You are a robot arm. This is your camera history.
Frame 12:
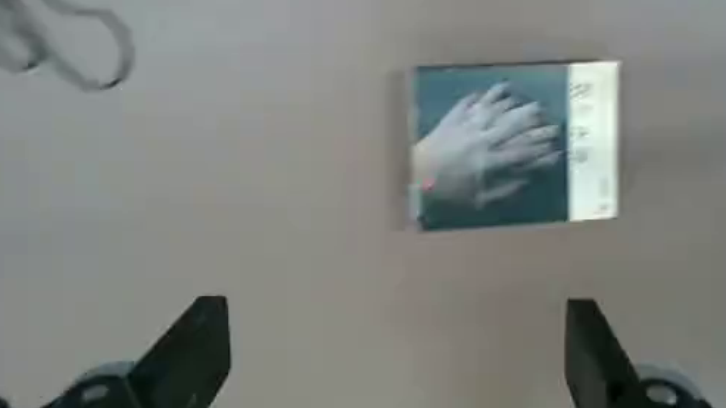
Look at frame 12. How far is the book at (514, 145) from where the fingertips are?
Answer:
43.2 cm.
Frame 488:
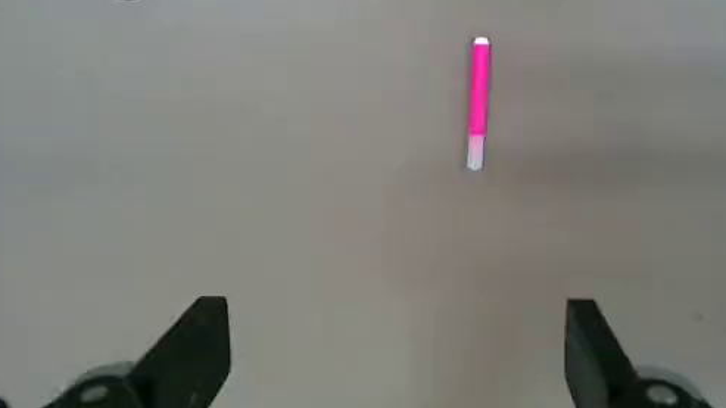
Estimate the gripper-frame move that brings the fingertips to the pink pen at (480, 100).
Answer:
Right by 5.1 cm, up by 1.8 cm, forward by 42.6 cm.
